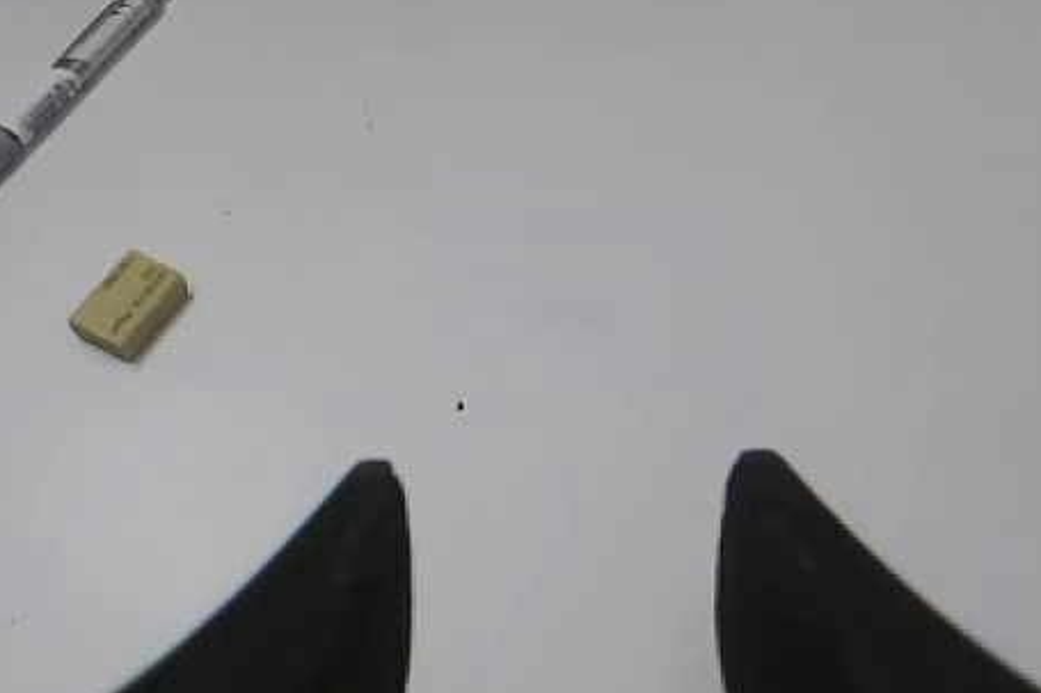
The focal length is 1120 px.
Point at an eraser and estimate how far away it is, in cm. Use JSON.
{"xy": [129, 307], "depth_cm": 35.1}
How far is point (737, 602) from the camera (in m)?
0.112
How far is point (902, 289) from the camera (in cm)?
39.6
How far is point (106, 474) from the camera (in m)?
0.334
